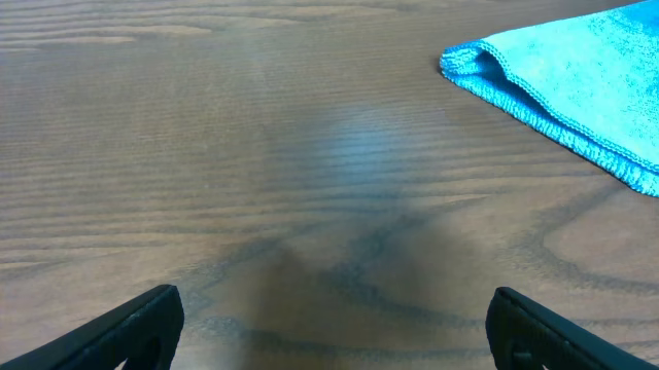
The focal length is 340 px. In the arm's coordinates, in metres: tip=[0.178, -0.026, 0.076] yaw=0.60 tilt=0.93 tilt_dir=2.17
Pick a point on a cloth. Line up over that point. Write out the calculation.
Cloth: pixel (566, 72)
Spot straight below the gripper: (328, 327)
Offset right in the picture ≈ 0.170 m
Offset up in the picture ≈ 0.172 m
Picture right, in the arm's axes = (cos(yaw), sin(yaw)) = (cos(0.60), sin(0.60)) = (0.825, 0.565)
Picture up, in the arm's axes = (-sin(yaw), cos(yaw)) = (-0.565, 0.825)
Move = offset right * picture right + offset up * picture up = 0.170 * (0.825, 0.565) + 0.172 * (-0.565, 0.825) = (0.043, 0.238) m
Target = tip + move = (0.178, -0.026) + (0.043, 0.238) = (0.221, 0.212) m
Length of the move = sqrt(0.043^2 + 0.238^2) = 0.242 m
Lined up to begin with (within 0.02 m)? 0.242 >= 0.02, so no
